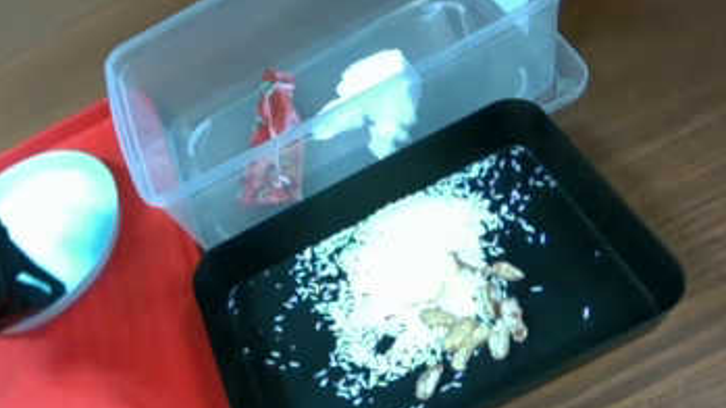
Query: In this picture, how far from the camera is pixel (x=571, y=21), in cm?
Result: 55.6
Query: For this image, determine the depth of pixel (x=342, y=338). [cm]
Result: 44.8
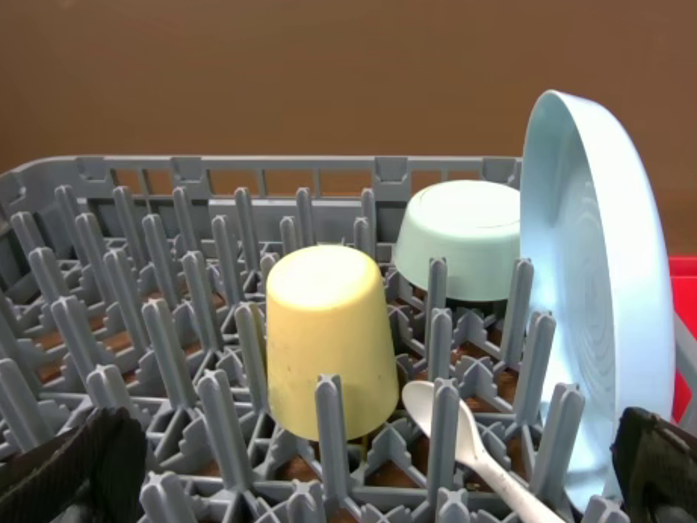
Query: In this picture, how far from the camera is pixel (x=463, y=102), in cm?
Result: 55.1
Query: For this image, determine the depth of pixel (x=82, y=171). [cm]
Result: 49.3
